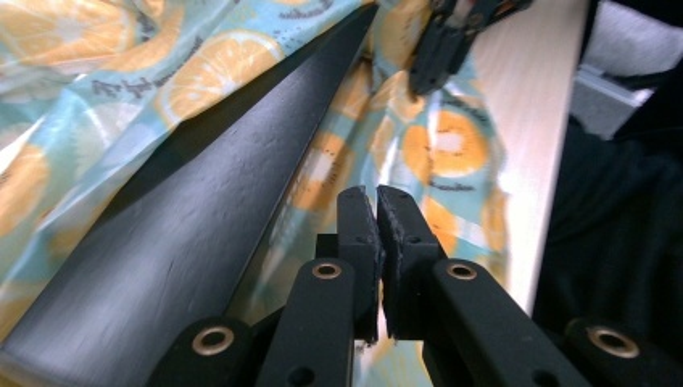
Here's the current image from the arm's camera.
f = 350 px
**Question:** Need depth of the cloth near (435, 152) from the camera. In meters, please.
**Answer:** About 0.201 m.

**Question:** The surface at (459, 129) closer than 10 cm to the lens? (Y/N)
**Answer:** N.

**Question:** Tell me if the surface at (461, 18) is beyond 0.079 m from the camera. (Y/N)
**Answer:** Y.

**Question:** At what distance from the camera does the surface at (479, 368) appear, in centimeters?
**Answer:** About 5.0 cm.

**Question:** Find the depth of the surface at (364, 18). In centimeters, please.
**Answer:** About 18.2 cm.

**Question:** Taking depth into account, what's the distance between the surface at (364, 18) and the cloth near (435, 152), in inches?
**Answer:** About 3.2 in.

